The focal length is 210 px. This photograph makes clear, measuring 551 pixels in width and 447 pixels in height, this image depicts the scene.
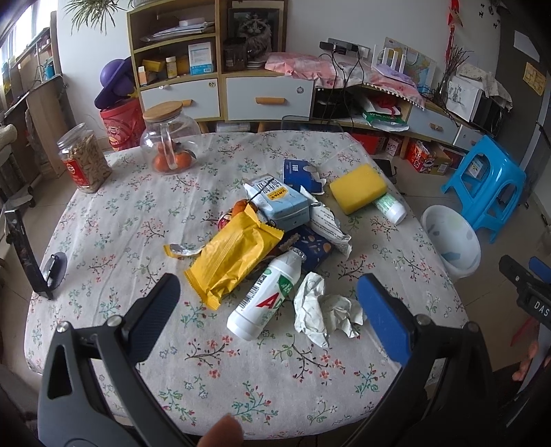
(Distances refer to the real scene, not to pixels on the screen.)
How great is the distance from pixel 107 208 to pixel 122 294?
0.198m

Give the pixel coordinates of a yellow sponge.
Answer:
(358, 187)

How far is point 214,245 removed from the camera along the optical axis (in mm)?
228

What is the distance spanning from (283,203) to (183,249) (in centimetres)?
15.0

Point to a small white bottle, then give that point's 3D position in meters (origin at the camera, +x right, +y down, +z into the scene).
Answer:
(391, 206), at (0.210, -0.016, 0.314)

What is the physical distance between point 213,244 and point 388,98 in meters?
1.177

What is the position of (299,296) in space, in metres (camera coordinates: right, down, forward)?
(0.033, 0.084, 0.208)

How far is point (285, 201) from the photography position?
0.877ft

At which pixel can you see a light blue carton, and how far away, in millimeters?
[281,203], 266 millimeters

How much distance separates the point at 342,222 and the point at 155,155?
0.366 meters

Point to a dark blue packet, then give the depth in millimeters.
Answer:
[312, 249], 266 millimeters

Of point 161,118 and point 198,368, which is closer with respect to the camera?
point 198,368

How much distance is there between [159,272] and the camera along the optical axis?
0.255 meters

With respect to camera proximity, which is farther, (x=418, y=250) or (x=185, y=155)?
(x=185, y=155)

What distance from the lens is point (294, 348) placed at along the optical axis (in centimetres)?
20.3

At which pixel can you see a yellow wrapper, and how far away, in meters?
(234,254), 0.224 meters

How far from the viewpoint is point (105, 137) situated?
3.650 ft

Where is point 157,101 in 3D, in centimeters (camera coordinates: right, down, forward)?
(-48.6, -51.0, 75.0)

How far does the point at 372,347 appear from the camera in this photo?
0.640 feet

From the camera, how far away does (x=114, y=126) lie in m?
0.798

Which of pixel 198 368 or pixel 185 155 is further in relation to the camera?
pixel 185 155

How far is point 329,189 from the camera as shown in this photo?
0.381m
